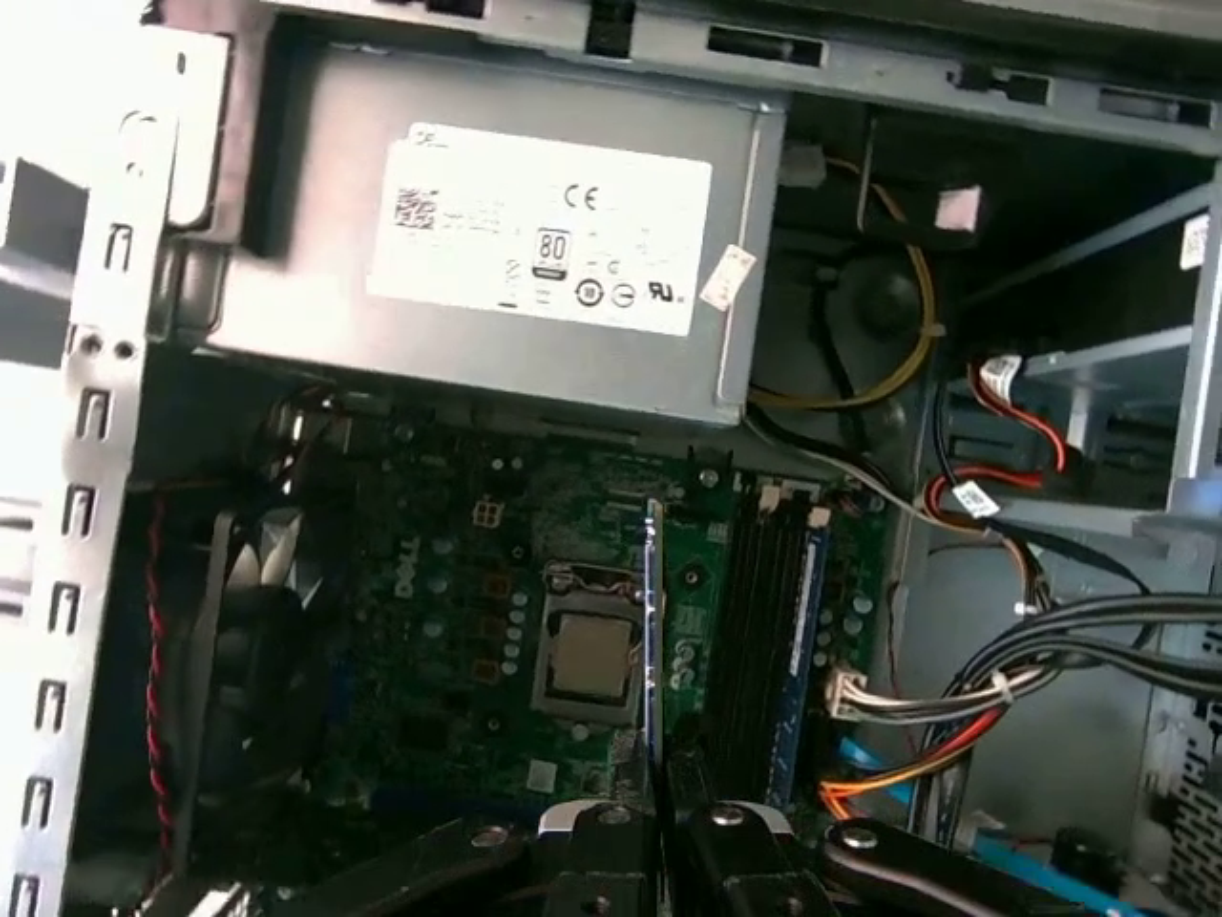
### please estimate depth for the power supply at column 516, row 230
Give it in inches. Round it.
About 7 in from the camera.

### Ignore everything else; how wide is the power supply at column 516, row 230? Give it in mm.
Probably around 80 mm.

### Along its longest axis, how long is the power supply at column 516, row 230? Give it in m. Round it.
Estimated 0.12 m.

